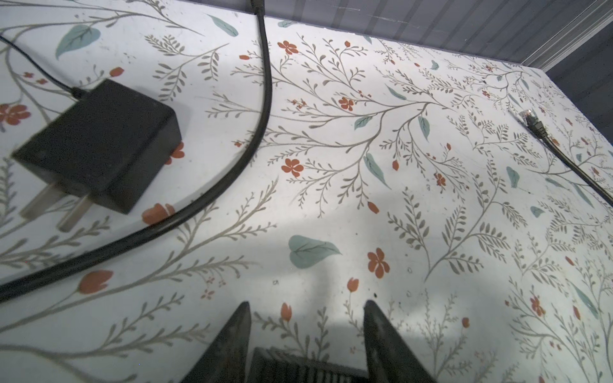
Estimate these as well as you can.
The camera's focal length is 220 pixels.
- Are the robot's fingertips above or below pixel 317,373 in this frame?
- above
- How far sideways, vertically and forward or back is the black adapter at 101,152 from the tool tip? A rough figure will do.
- left by 3 inches, then up by 2 inches, then forward by 1 inch
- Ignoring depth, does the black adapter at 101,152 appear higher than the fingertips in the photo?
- yes
